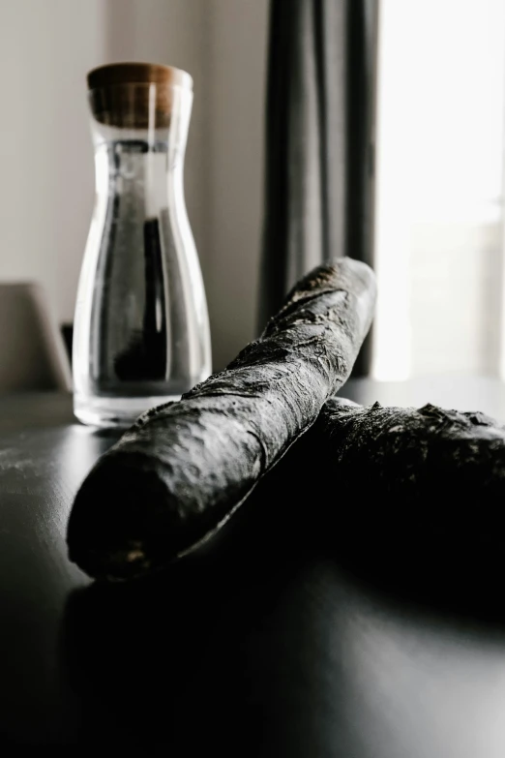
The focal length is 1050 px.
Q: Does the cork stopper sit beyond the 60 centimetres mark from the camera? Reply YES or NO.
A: YES.
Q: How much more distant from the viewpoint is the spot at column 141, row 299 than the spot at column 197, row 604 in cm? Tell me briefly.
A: About 32.1 centimetres further away.
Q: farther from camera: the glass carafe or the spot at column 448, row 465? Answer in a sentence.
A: The glass carafe is more distant.
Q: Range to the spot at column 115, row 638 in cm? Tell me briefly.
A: Depth: 45.9 centimetres.
